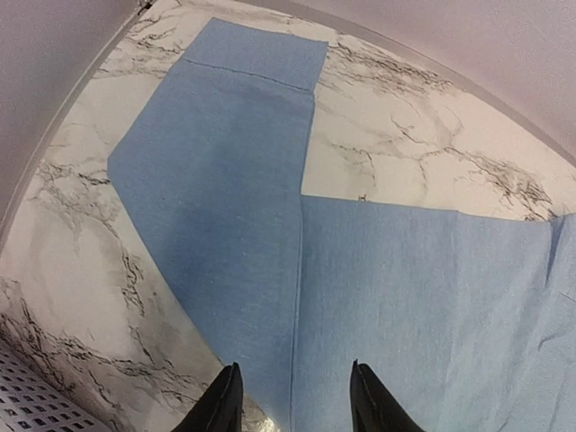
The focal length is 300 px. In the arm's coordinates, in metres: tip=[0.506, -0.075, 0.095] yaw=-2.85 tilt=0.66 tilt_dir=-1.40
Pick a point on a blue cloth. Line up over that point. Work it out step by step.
Blue cloth: at (299, 285)
Where the gripper would land: (284, 340)
Offset right in the picture ≈ 0.009 m
Offset up in the picture ≈ 0.034 m
Picture right, in the arm's axes = (cos(yaw), sin(yaw)) = (cos(-2.85), sin(-2.85)) = (-0.958, -0.287)
Picture up, in the arm's axes = (-sin(yaw), cos(yaw)) = (0.287, -0.958)
Move = offset right × picture right + offset up × picture up = 0.009 × (-0.958, -0.287) + 0.034 × (0.287, -0.958) = (0.001, -0.035) m
Goal = tip + move = (0.506, -0.075) + (0.001, -0.035) = (0.507, -0.110) m
Length of the move = √(0.001² + (-0.035)²) = 0.035 m
Lined up before the move (within 0.02 m)? 0.035 ≥ 0.02, so no
